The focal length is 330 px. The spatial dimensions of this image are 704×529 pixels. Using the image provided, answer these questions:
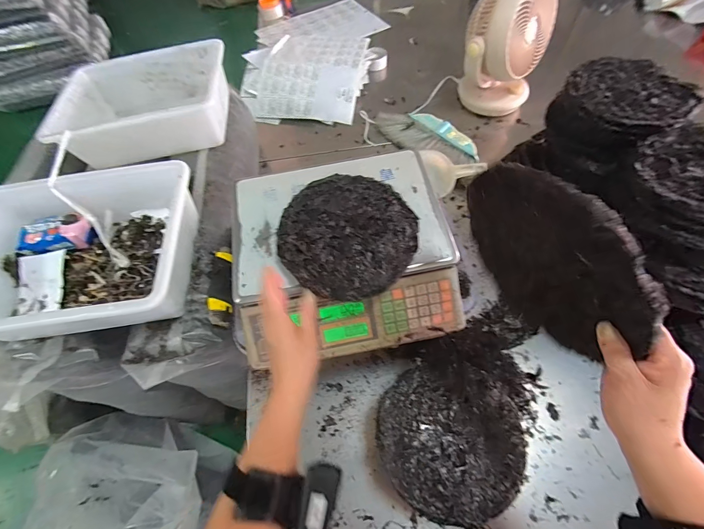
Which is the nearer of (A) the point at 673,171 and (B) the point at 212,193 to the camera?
(A) the point at 673,171

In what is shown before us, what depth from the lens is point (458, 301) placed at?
0.498 meters

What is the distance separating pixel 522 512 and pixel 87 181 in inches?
37.22

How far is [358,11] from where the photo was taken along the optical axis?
4.694 ft

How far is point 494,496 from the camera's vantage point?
16.80 inches

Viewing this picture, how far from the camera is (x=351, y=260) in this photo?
0.446 m

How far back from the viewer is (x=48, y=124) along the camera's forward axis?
0.695 meters

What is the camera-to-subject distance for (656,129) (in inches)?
20.96

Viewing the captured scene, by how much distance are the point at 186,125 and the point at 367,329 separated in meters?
0.587

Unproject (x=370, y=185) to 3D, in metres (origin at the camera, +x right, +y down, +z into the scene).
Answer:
(0.028, -0.121, 0.500)

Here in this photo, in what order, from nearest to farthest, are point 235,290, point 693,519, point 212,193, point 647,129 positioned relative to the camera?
point 693,519 → point 235,290 → point 647,129 → point 212,193

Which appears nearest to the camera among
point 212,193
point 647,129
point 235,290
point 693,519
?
point 693,519

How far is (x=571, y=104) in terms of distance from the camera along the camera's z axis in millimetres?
580

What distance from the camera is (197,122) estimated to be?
698mm

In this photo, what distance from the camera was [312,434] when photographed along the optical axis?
0.602 m

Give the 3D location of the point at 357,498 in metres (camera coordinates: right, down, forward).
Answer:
(0.009, 0.393, 0.547)

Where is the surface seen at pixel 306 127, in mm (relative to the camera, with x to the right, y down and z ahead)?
(-148, -442, 1050)

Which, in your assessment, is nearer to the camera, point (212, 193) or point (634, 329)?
point (634, 329)

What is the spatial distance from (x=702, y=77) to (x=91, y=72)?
2.049 metres

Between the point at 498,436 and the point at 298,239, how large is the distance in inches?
15.52

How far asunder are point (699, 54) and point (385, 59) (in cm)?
117.2

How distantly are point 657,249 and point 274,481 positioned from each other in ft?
1.982

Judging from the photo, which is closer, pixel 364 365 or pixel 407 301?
pixel 407 301
